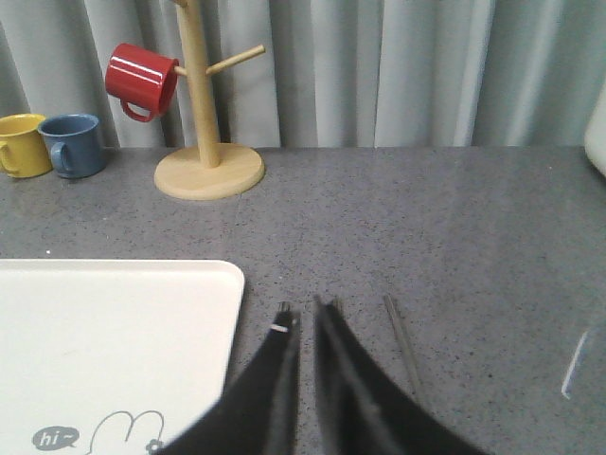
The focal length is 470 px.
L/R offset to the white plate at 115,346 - 15.9 centimeters to the left
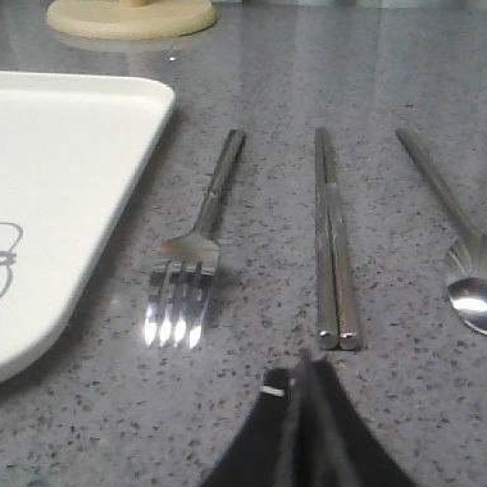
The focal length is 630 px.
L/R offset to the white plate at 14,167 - 14.2 centimeters to the left
